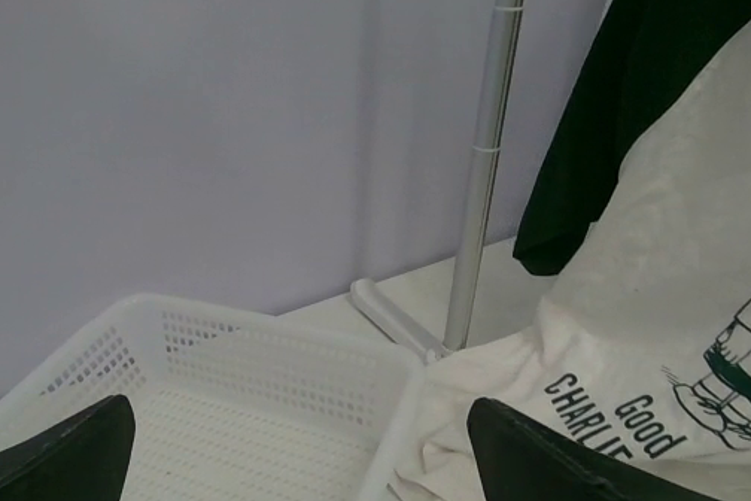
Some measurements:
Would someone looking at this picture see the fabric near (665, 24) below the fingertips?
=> No.
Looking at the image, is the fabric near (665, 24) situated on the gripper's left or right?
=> Right.
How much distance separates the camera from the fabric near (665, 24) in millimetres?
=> 393mm.
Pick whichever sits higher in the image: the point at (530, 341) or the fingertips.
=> The point at (530, 341).
